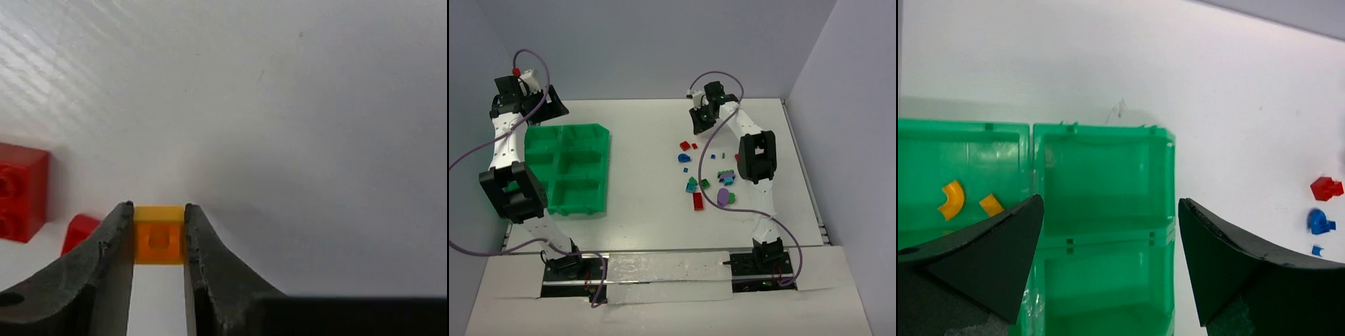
The distance between the lens and the surface at (376, 55) is 156 millimetres.
From the surface at (418, 253) to the surface at (124, 34) it is 133 millimetres.
Going straight from the surface at (328, 45) to the surface at (24, 251) covers 145 millimetres.
The vector from the surface at (283, 218) to the surface at (156, 141) has a length of 56 millimetres.
Looking through the camera, the surface at (124, 34) is about 158 millimetres away.
